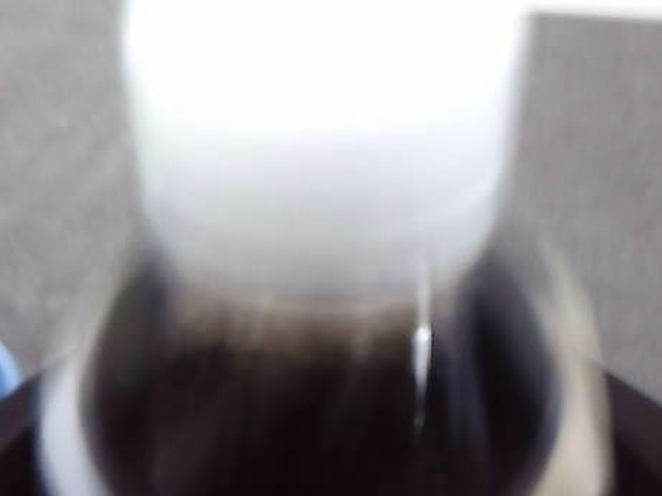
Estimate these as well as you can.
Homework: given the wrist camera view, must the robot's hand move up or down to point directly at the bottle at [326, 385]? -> Down
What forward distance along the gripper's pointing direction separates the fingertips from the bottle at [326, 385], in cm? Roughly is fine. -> About 13 centimeters
